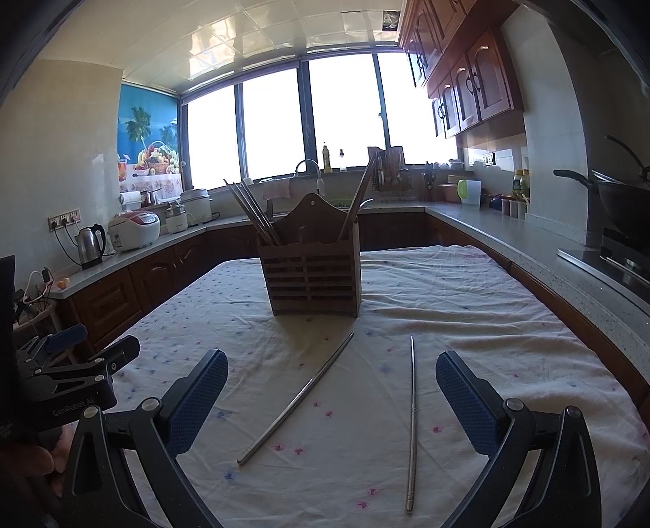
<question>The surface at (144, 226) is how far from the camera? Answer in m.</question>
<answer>1.068 m.</answer>
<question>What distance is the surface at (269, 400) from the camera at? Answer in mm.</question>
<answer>227 mm.</answer>
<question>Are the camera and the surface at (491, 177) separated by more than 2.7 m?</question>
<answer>No.</answer>
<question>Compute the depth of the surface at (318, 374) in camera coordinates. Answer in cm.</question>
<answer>26.1 cm.</answer>
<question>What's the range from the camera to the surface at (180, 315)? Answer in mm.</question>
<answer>421 mm.</answer>
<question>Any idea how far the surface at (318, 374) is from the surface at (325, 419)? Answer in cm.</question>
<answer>6.4 cm.</answer>
